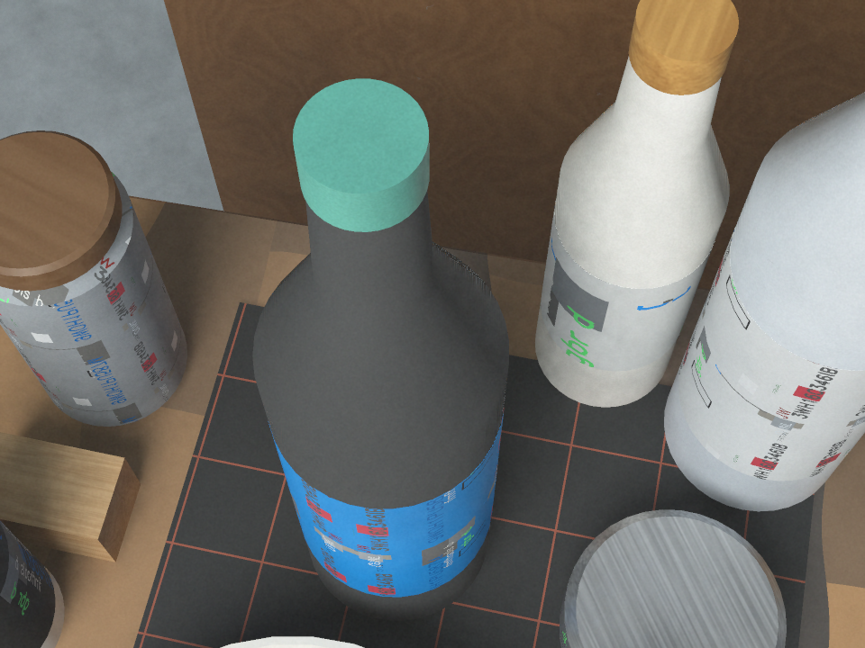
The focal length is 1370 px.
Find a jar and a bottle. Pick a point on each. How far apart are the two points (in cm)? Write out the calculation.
Jar: pixel (83, 283), depth ≈ 48.4 cm
Bottle: pixel (638, 210), depth ≈ 45.8 cm
Offset in the image plane ≈ 19.3 cm
Depth offset = 48.4 − 45.8 = 2.6 cm
Distance = √(offset in the image plane² + depth offset²) = √(19.3² + 2.6²) = 19.5 cm
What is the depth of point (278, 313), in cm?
38.5
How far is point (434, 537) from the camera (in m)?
0.462
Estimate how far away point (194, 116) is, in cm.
162.3
